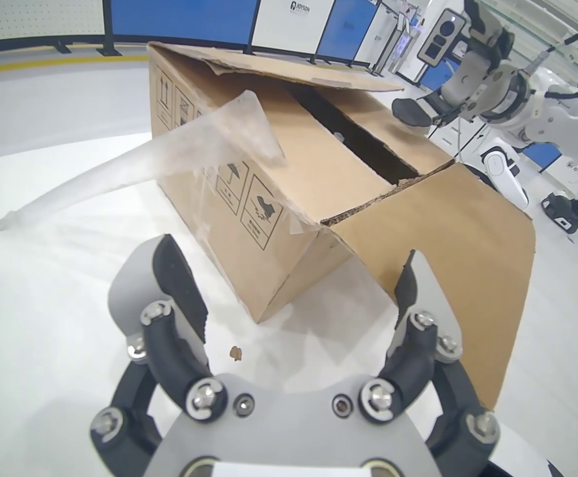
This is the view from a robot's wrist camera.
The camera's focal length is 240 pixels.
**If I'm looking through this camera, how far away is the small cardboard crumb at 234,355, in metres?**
0.223 m

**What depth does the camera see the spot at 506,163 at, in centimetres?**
164.5 cm

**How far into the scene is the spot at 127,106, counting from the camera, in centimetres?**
134.2 cm

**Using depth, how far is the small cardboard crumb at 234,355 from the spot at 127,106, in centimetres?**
168.7 cm

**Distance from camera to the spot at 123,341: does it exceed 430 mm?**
no

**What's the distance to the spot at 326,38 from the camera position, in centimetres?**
342.4 cm

